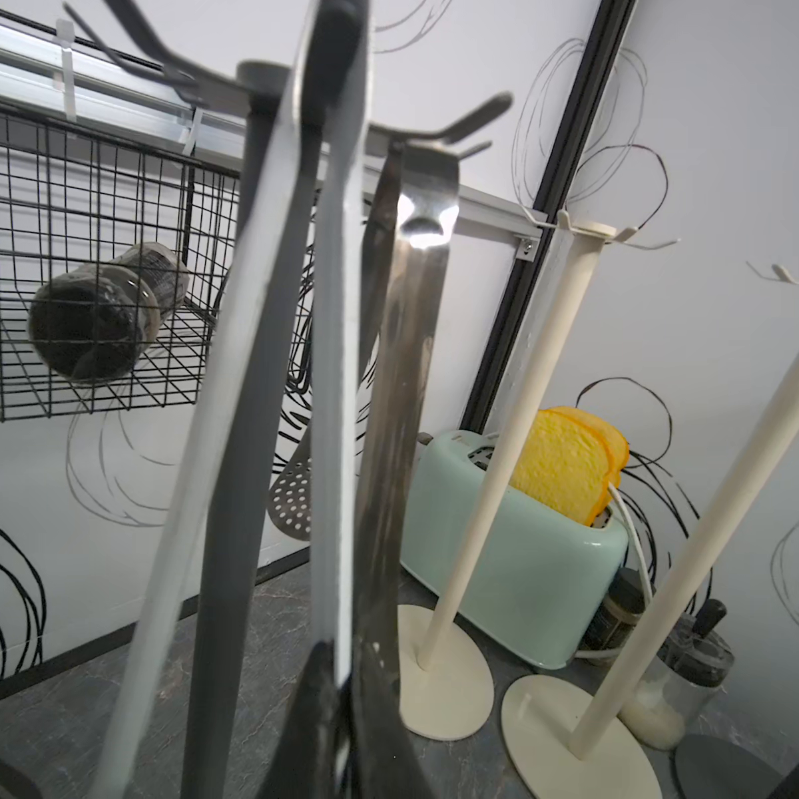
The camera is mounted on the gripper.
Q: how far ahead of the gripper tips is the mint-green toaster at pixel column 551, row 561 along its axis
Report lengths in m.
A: 0.263 metres
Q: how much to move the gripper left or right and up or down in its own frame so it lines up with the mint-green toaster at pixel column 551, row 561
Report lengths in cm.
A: 20.7 centimetres to the right and 23.9 centimetres down
